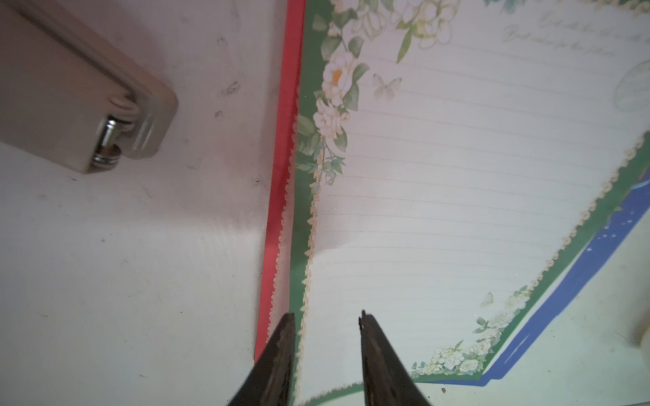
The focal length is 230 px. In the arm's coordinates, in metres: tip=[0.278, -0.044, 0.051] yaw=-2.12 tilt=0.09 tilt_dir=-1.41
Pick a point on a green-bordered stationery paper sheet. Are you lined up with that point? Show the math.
Green-bordered stationery paper sheet: at (472, 154)
Going straight down, the gripper lands at: (321, 263)
Offset right in the picture ≈ 0.074 m
Offset up in the picture ≈ 0.058 m
Picture right, in the arm's axes = (cos(yaw), sin(yaw)) = (cos(-2.12), sin(-2.12)) = (-0.522, -0.853)
Picture up, in the arm's axes = (-sin(yaw), cos(yaw)) = (0.853, -0.522)
Move = offset right × picture right + offset up × picture up = 0.074 × (-0.522, -0.853) + 0.058 × (0.853, -0.522) = (0.011, -0.093) m
Target = tip + move = (0.278, -0.044) + (0.011, -0.093) = (0.289, -0.137) m
Distance to move = √(0.011² + (-0.093)²) = 0.094 m
Lined up (within 0.02 m)? 0.094 ≥ 0.02, so no
